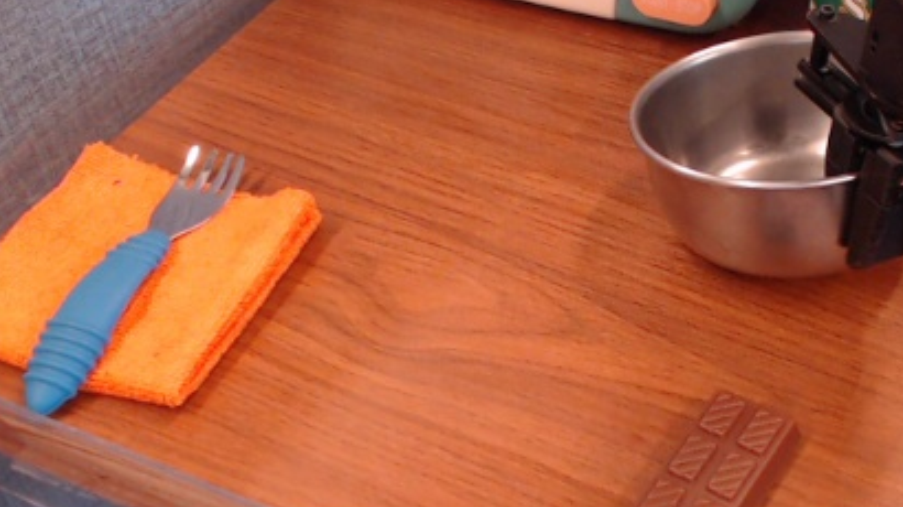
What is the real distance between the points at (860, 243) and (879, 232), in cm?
1.3
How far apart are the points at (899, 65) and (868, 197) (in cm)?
4.6
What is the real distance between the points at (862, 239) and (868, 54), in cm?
6.1
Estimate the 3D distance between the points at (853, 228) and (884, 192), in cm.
4.1
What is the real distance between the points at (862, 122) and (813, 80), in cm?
3.1
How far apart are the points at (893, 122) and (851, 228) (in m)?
0.043
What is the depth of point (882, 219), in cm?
42.2
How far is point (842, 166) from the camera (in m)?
0.433
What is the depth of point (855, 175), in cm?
43.9
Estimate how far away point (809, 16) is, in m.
0.441
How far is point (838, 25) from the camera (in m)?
0.437
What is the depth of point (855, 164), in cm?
43.6
